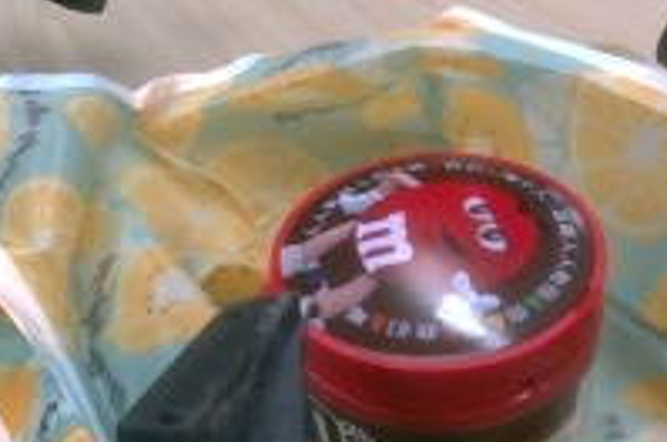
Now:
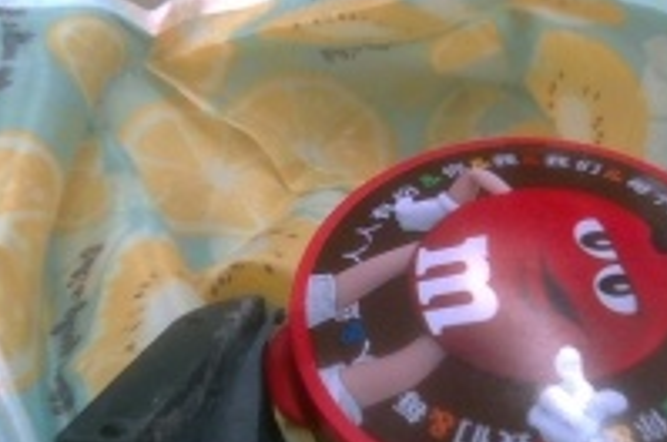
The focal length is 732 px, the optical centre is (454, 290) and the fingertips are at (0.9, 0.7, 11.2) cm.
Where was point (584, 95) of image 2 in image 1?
[486, 134]
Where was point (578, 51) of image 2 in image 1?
[477, 101]
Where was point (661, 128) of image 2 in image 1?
[543, 152]
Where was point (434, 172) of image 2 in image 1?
[366, 178]
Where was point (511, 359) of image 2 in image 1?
[423, 282]
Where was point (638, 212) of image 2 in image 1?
[509, 192]
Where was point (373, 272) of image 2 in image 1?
[326, 240]
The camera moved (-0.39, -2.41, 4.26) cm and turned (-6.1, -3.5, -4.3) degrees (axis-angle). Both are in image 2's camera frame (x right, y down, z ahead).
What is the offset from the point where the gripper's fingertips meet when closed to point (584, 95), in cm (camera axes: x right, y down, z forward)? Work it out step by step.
Same point in image 1: (486, 134)
Lens distortion: small
Without the rotation = (486, 134) rotated by (6.1, 3.5, 4.3) degrees = (548, 54)
Disparity in y = 54 − 95 = -41 px
Pixels from centre = 54 − 290 = -236 px
Depth = (focal length × move down − pixels from centre × move ahead) ÷ disparity = (732 × (-2.41) − (-236) × 4.26) ÷ (-41) = (-1764.12 − (-1005.36)) ÷ (-41) = -758.76 ÷ (-41) = 18.5 cm
Right of the camera = (x − centre x) × depth ÷ focal length = (584 − 454) × 18.5 ÷ 732 = 3.3 cm
Down from the camera = (y − centre y) × depth ÷ focal length = (95 − 290) × 18.5 ÷ 732 = -4.9 cm
Offset = (right, down, depth) − fingertips = (3.3, -4.9, 18.5) − (0.9, 0.7, 11.2) = (2.4, -5.6, 7.3) cm
If I closed now, would that point be between the fingertips? no
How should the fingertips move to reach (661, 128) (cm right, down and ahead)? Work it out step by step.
Same point in image 1: (543, 152)
Lens distortion: small
Without the rotation = (543, 152) rotated by (6.1, 3.5, 4.3) degrees = (605, 77)
Disparity in x = 605 − 661 = -56 px
Pixels from centre = 605 − 454 = 151 px
Depth = (focal length × move right − pixels from centre × move ahead) ÷ disparity = (732 × (-0.39) − 151 × 4.26) ÷ (-56) = (-285.48 − 643.26) ÷ (-56) = -928.74 ÷ (-56) = 16.6 cm
Right of the camera = (x − centre x) × depth ÷ focal length = (661 − 454) × 16.6 ÷ 732 = 4.7 cm
Down from the camera = (y − centre y) × depth ÷ focal length = (128 − 290) × 16.6 ÷ 732 = -3.7 cm
Offset = (right, down, depth) − fingertips = (4.7, -3.7, 16.6) − (0.9, 0.7, 11.2) = (3.8, -4.4, 5.4) cm
If I closed now, would that point be between the fingertips? no
